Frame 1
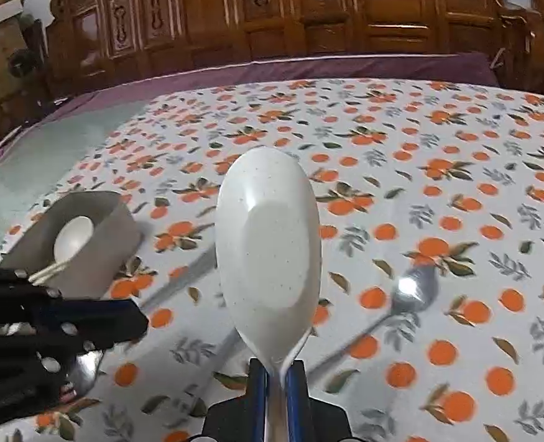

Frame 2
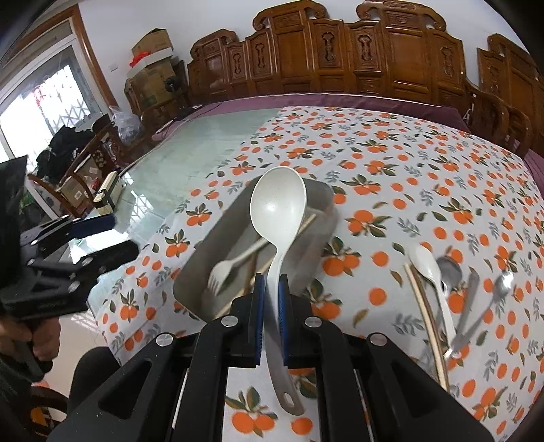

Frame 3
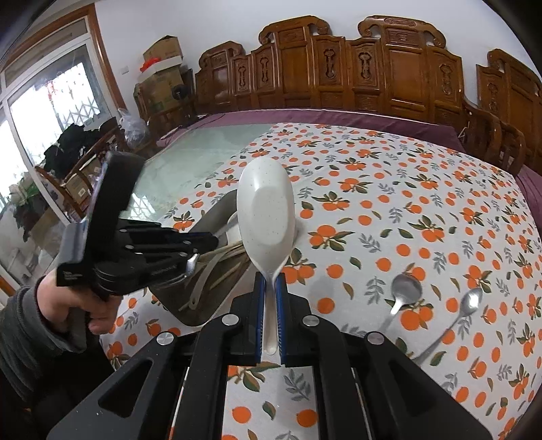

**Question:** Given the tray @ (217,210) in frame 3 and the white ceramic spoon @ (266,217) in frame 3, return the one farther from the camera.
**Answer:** tray

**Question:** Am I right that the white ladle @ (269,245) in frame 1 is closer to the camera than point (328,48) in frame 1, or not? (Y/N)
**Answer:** Y

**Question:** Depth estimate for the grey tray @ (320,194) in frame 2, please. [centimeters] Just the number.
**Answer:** 26.6

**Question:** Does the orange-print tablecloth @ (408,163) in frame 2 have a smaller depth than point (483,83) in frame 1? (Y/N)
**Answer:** Y

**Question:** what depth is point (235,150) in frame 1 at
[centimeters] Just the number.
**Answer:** 50.9

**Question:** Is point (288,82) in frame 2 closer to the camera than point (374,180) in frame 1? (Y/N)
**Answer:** N

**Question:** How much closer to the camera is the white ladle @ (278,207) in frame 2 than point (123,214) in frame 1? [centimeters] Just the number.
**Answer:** 20.3

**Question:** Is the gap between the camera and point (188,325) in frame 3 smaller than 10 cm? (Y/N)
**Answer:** N

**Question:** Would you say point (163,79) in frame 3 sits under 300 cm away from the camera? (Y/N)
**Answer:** Y

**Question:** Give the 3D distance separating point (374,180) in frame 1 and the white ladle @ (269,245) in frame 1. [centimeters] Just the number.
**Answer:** 30.9

